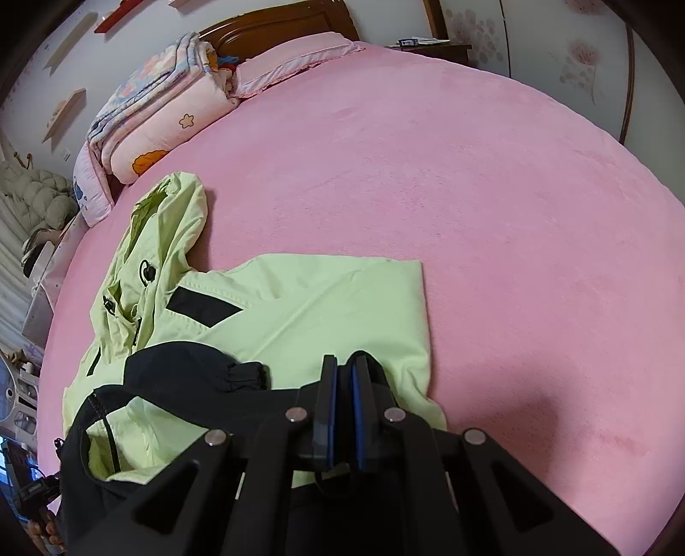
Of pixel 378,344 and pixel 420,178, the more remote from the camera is pixel 420,178.
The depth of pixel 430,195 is 8.6 inches.
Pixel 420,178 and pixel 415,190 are 0.8 inches apart.
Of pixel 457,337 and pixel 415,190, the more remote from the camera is pixel 415,190.
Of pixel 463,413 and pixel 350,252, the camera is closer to pixel 463,413.
